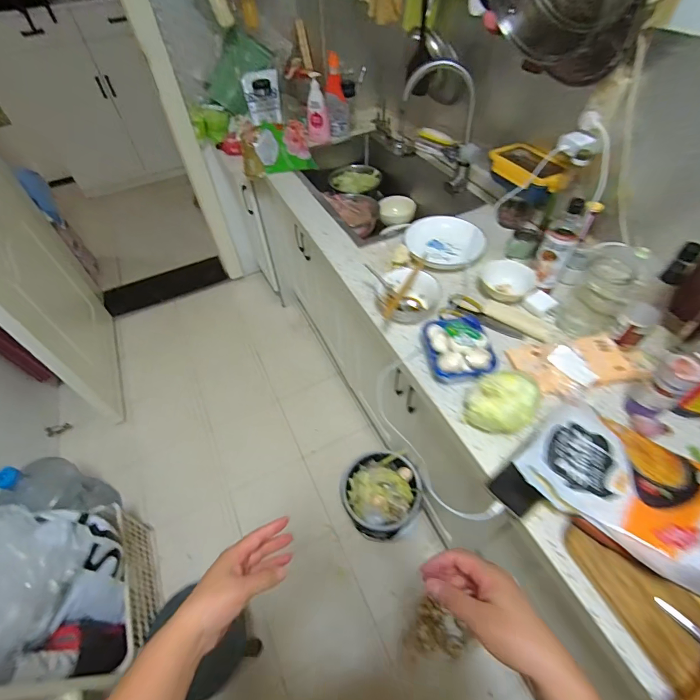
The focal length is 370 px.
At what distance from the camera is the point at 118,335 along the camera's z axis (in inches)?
76.21

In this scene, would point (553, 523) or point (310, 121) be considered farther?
point (310, 121)

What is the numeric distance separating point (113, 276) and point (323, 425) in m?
1.606

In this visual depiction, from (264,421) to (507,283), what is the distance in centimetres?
118.0

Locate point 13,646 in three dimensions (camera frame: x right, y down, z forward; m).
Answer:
(-0.683, 0.603, 0.755)

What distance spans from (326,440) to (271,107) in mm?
1384

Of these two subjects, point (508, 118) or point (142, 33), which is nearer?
point (508, 118)

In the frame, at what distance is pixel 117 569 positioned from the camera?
3.319 ft

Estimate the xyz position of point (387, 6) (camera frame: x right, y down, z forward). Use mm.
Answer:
(112, -1025, 1110)

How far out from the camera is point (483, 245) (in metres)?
0.976

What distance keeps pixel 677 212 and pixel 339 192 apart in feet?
3.657

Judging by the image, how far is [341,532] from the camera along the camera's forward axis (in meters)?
1.324

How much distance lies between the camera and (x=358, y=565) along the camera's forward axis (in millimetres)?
1257

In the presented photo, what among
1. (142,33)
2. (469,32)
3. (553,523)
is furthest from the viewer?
(142,33)

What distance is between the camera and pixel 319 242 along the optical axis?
1.089 m

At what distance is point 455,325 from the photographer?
0.746m

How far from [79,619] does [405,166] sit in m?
1.771

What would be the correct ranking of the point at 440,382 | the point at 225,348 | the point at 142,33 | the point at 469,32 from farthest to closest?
the point at 225,348, the point at 142,33, the point at 469,32, the point at 440,382

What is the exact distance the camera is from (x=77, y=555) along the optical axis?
0.896 meters

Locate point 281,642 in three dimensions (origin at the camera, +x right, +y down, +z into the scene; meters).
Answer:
(-0.213, 0.905, 1.151)

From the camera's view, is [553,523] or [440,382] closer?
[553,523]

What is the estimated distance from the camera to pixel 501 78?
1.080 m

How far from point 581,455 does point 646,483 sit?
0.293ft
